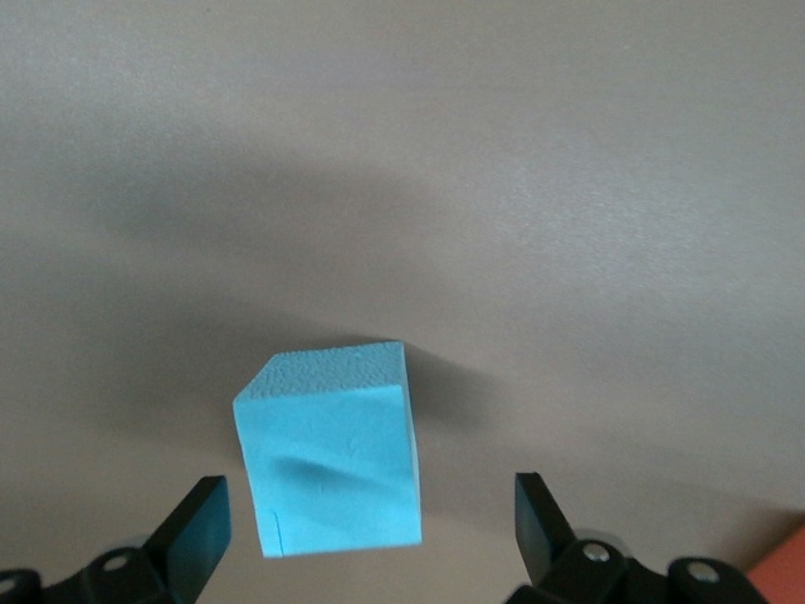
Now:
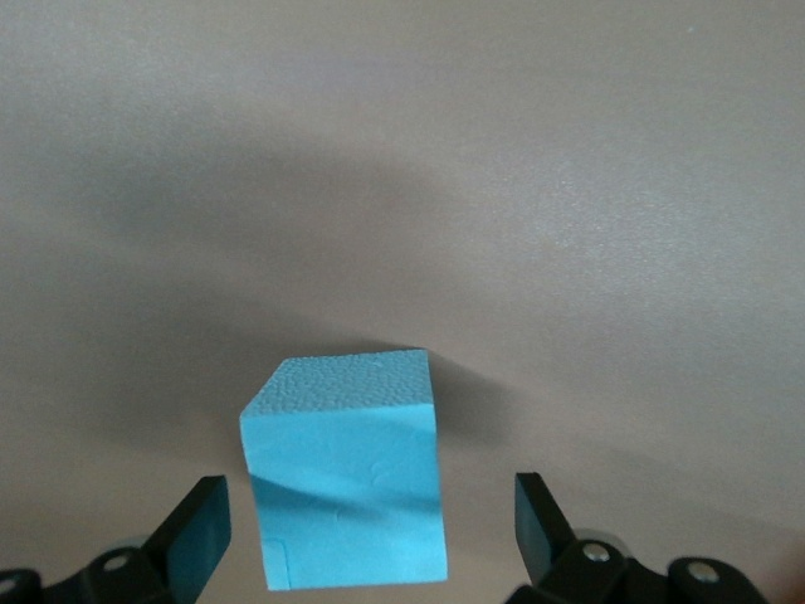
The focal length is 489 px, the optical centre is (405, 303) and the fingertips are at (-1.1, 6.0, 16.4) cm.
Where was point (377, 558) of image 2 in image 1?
[359, 524]
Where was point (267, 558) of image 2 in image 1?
[261, 527]
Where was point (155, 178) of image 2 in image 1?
[152, 194]
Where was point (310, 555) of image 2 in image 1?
[299, 524]
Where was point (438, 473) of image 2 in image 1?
[414, 450]
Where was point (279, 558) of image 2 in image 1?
[272, 527]
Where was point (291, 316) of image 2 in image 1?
[279, 315]
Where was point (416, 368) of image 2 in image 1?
[391, 356]
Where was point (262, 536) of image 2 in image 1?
[256, 508]
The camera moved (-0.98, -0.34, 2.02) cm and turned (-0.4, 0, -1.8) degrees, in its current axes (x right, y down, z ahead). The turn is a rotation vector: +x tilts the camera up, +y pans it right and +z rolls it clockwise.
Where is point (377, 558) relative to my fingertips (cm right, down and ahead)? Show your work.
Match in image 1: (359, 524)
Lens distortion: small
With the camera's turn undone = (359, 524) rotated by (0.4, 0, 1.8) degrees = (352, 518)
Parallax in y = 518 - 558 = -40 px
Pixels from centre = 518 - 303 = 215 px
Depth = (focal length * move down - pixels from centre * move ahead) / parallax = (489 * (-0.34) - 215 * 2.02) / (-40) = (-166.26 - 434.3) / (-40) = -600.56 / (-40) = 15.0 cm
Right of the camera = (x - centre x) * depth / focal length = (377 - 405) * 15.0 / 489 = -0.9 cm
Down from the camera = (y - centre y) * depth / focal length = (558 - 303) * 15.0 / 489 = 7.8 cm
From the fingertips = (right, down, depth) - fingertips = (-0.9, 7.8, 15.0) - (-1.1, 6.0, 16.4) = (0.2, 1.8, -1.4) cm
Between the fingers? maybe
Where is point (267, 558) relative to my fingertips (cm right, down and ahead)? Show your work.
Match in image 1: (261, 527)
Lens distortion: small
With the camera's turn undone = (261, 527) rotated by (0.4, 0, 1.8) degrees = (255, 518)
Parallax in y = 518 - 558 = -40 px
Pixels from centre = 518 - 303 = 215 px
Depth = (focal length * move down - pixels from centre * move ahead) / parallax = (489 * (-0.34) - 215 * 2.02) / (-40) = (-166.26 - 434.3) / (-40) = -600.56 / (-40) = 15.0 cm
Right of the camera = (x - centre x) * depth / focal length = (267 - 405) * 15.0 / 489 = -4.2 cm
Down from the camera = (y - centre y) * depth / focal length = (558 - 303) * 15.0 / 489 = 7.8 cm
From the fingertips = (right, down, depth) - fingertips = (-4.2, 7.8, 15.0) - (-1.1, 6.0, 16.4) = (-3.1, 1.8, -1.4) cm
Between the fingers? maybe
